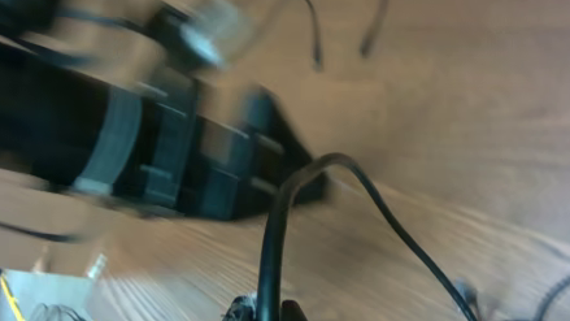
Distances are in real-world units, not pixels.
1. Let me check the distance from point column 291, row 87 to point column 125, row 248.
44.9 cm
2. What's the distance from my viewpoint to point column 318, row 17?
65.8 cm
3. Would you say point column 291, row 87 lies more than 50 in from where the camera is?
no
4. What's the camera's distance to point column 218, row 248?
64.3 cm
